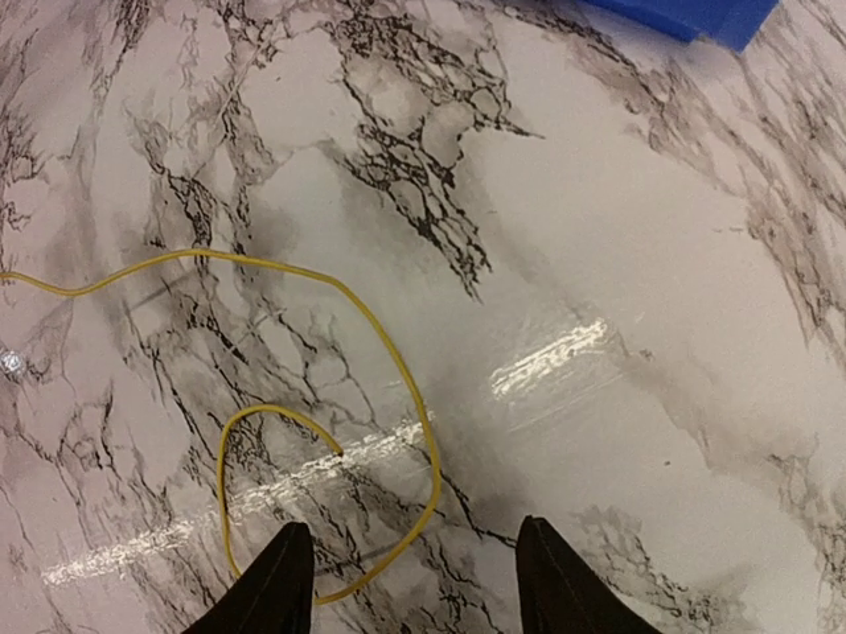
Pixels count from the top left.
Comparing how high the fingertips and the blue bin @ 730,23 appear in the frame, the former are lower.
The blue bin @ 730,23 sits 103 mm from the camera.
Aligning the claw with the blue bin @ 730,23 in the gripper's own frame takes 104 mm to the right and 128 mm up.
